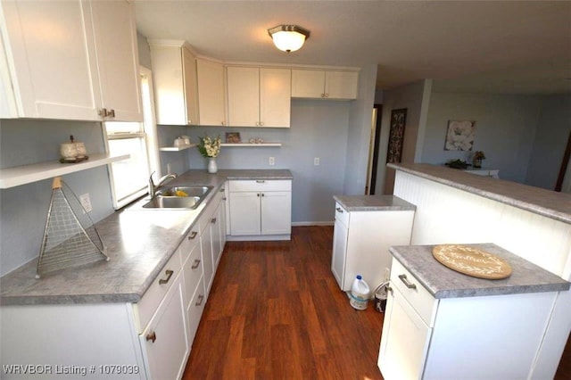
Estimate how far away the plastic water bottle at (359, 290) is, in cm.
215.6
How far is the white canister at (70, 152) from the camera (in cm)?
122.1
